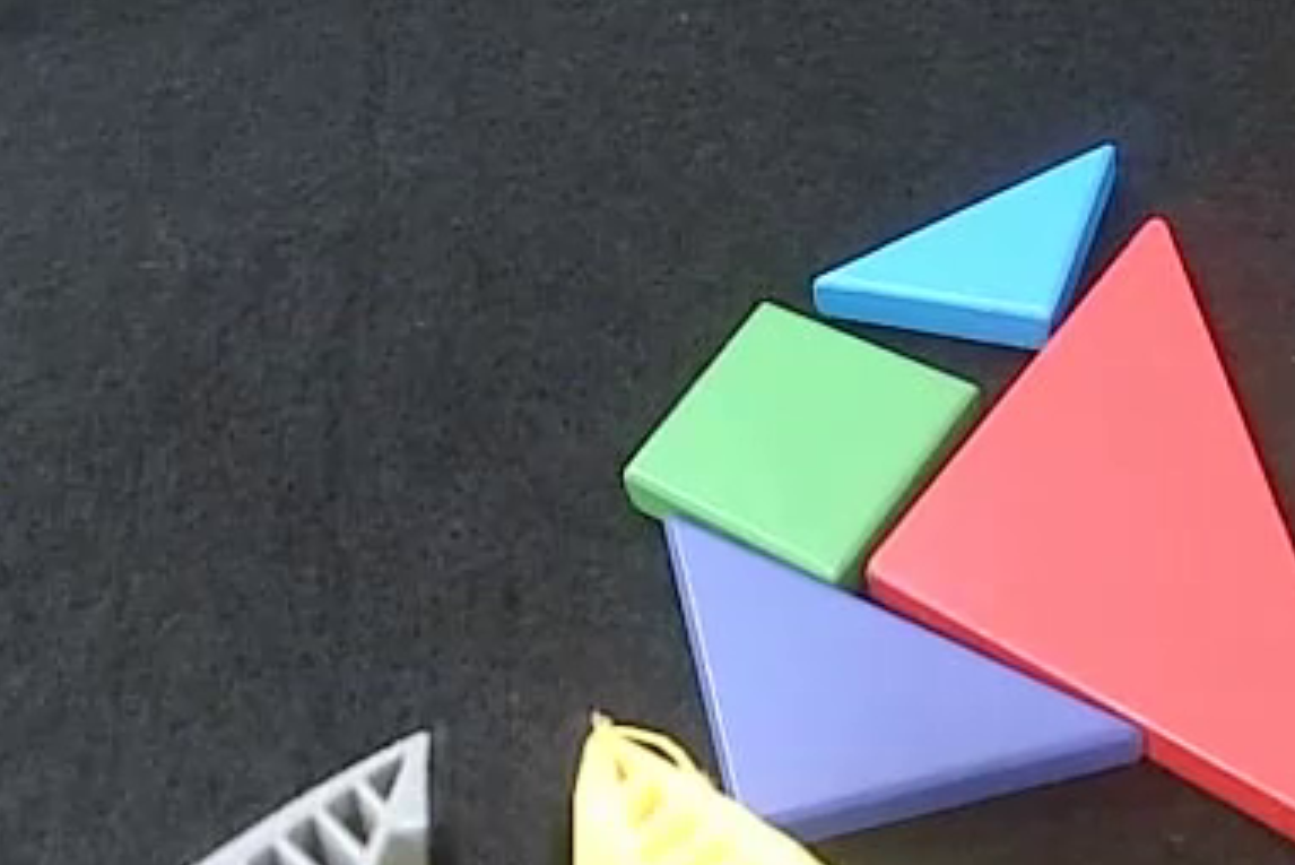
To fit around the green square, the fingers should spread 34 millimeters.
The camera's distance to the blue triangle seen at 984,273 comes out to 218 millimeters.
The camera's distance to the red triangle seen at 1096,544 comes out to 190 millimeters.
